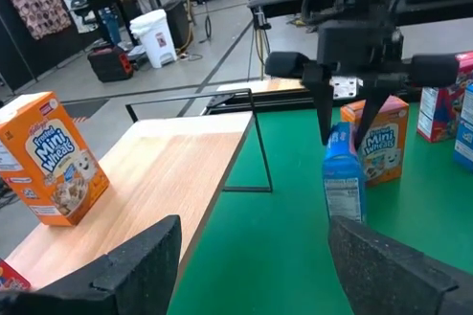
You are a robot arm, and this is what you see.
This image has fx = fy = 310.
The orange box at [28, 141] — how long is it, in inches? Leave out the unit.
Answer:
5.0
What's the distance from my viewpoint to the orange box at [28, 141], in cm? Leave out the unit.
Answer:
27.8
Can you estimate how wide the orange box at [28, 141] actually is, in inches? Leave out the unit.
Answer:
3.2
